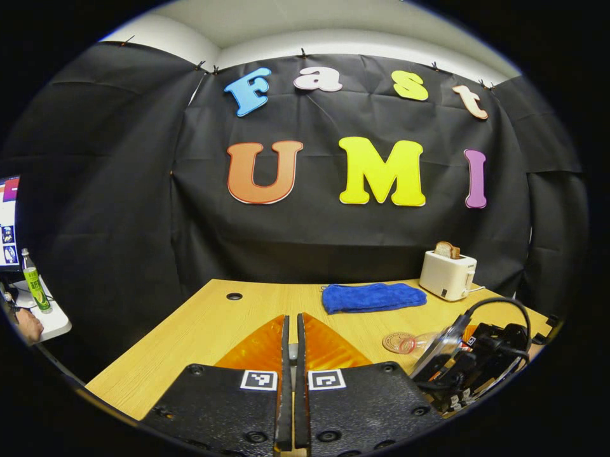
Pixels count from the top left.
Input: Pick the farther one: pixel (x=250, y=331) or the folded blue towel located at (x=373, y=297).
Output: The folded blue towel located at (x=373, y=297) is the more distant one.
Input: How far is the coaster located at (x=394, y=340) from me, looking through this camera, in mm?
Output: About 366 mm.
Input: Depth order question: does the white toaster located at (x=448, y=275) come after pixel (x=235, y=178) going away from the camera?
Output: no
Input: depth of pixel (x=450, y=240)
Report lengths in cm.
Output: I'd say 67.5 cm.
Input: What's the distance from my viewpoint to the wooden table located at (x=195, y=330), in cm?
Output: About 36.5 cm from the camera.
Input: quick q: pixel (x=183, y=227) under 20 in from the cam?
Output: no
